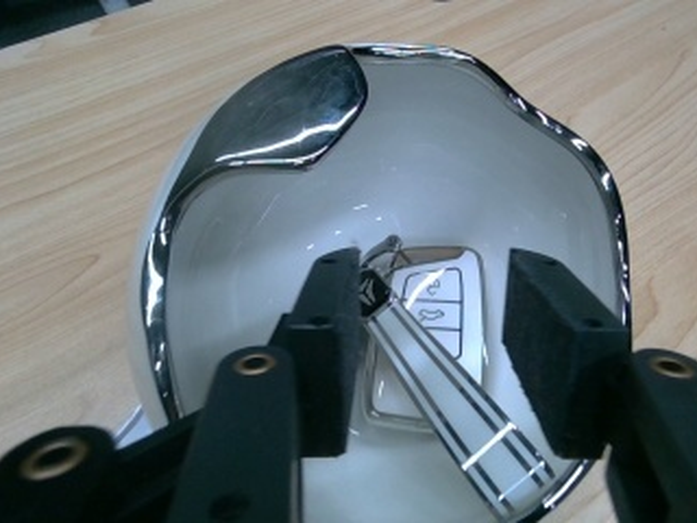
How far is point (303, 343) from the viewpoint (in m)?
0.076

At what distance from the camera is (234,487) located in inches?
1.96

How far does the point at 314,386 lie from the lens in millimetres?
77

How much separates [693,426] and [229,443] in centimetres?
5.6

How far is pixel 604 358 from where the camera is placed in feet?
0.235

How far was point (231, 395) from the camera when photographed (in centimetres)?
6.4

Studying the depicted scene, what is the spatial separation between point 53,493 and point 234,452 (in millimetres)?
19

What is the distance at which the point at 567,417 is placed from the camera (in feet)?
0.249

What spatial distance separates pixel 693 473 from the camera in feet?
0.158

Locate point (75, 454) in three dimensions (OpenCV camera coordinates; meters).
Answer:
(-0.032, 0.023, 0.059)

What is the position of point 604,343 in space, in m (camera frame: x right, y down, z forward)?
(0.040, 0.013, 0.071)

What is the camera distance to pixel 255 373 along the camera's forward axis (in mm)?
68

